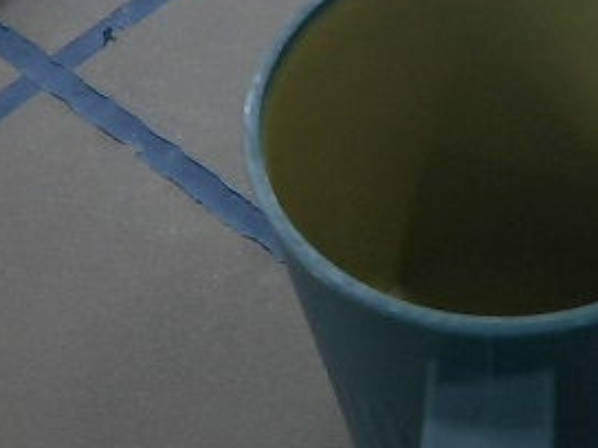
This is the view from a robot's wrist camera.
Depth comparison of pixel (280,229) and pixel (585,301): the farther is pixel (585,301).
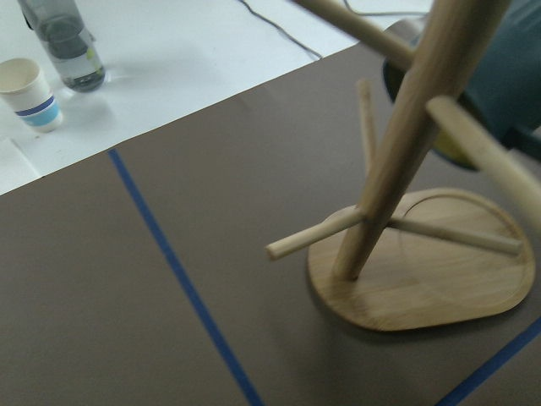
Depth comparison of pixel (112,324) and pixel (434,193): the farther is pixel (434,193).
